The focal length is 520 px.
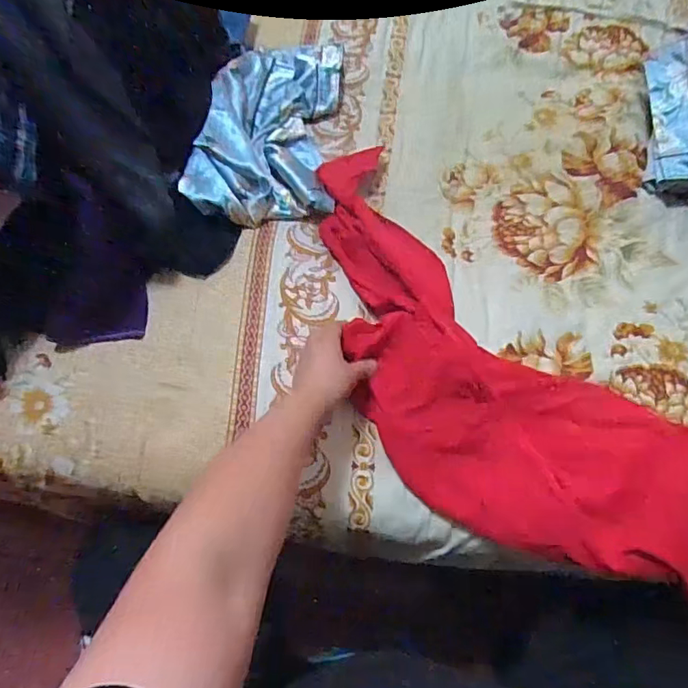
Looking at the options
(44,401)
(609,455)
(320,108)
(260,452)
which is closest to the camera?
(260,452)

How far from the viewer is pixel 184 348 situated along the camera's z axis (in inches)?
24.21

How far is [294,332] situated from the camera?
618 millimetres

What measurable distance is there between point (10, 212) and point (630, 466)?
0.671 metres

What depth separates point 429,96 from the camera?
2.607 feet

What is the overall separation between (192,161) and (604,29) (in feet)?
2.245

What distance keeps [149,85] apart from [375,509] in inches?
22.25

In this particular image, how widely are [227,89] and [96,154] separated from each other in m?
0.237

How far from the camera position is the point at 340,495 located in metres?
0.559

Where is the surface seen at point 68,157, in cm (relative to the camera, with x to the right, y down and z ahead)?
(-29.4, -19.8, 54.9)

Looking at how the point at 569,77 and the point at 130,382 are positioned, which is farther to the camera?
the point at 569,77

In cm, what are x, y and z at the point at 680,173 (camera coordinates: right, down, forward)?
(44.7, -22.7, 68.5)

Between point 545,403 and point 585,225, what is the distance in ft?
0.968

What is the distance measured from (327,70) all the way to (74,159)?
1.303 feet

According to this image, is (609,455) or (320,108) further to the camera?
(320,108)

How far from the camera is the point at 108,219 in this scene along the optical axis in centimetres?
59.9

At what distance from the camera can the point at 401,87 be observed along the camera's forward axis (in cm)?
79.6

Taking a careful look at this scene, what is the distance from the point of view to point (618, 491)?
492mm

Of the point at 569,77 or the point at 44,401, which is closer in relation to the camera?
the point at 44,401

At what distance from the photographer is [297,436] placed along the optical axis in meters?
0.408

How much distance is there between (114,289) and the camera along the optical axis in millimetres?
628

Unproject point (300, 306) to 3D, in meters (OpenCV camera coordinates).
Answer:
(-0.053, -0.046, 0.632)

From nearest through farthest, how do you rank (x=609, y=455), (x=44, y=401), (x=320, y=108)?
(x=609, y=455), (x=44, y=401), (x=320, y=108)
